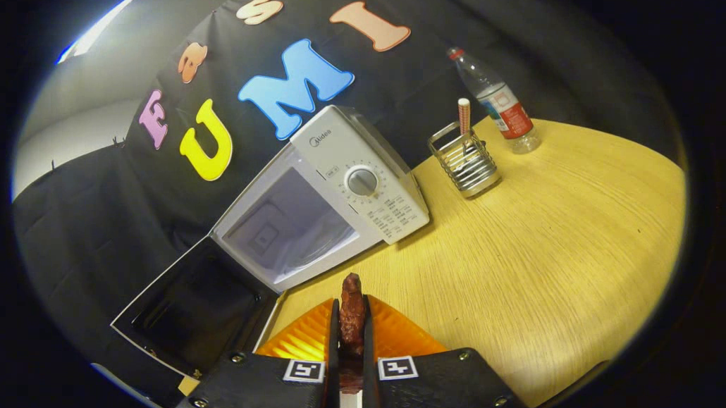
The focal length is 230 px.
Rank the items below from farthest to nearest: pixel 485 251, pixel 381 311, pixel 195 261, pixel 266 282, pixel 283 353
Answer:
pixel 266 282 → pixel 195 261 → pixel 485 251 → pixel 381 311 → pixel 283 353

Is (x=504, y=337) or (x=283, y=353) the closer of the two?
(x=283, y=353)

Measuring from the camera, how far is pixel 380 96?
2.106 ft

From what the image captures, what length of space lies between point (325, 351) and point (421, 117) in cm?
71.2

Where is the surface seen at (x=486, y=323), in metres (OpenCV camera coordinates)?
(0.109, 0.117, 0.153)

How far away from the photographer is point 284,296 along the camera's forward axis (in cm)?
46.1

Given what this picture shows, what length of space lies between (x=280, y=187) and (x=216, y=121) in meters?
0.652

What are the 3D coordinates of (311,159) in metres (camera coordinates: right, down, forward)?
(-0.070, -0.071, 0.308)

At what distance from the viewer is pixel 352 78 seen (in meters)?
0.628

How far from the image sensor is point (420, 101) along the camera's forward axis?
630 millimetres

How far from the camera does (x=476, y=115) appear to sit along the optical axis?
0.618 m

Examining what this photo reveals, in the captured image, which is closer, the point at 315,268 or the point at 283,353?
the point at 283,353

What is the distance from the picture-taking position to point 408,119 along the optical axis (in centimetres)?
65.6

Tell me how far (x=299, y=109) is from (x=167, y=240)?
3.190 ft

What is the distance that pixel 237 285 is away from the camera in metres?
0.408

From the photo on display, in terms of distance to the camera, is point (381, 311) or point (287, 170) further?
point (287, 170)

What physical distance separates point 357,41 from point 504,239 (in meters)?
0.758

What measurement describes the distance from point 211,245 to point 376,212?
347 millimetres

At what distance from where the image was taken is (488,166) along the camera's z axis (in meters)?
0.317

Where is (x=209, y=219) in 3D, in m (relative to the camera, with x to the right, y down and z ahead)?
(-0.694, 0.078, 0.884)

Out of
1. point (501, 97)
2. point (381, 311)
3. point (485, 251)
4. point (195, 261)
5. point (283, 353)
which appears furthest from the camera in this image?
point (195, 261)

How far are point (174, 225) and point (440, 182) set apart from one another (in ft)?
4.048

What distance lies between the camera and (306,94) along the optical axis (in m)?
0.660
